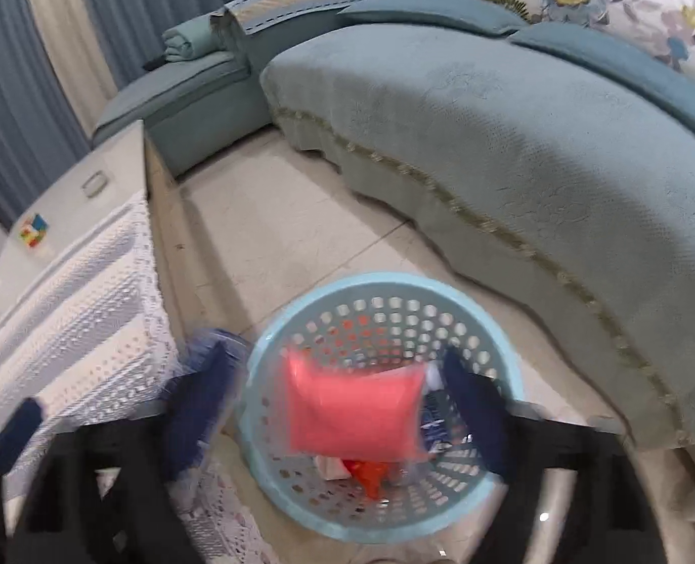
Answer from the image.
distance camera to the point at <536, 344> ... 0.579 m.
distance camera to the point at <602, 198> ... 0.304 m.
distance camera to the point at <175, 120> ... 0.967 m.
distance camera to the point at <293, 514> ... 0.208 m.
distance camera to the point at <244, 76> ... 1.008 m.
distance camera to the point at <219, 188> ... 1.099 m.
